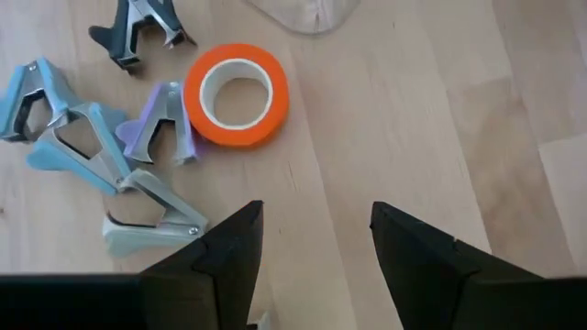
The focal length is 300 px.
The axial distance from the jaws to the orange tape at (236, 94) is 0.107 meters.
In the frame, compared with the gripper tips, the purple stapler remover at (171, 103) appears higher.
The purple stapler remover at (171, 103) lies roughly 0.128 meters from the fingertips.
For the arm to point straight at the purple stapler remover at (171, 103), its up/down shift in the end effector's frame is 0.027 meters up.
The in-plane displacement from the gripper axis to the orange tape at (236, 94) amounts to 0.048 meters left and 0.030 meters up.
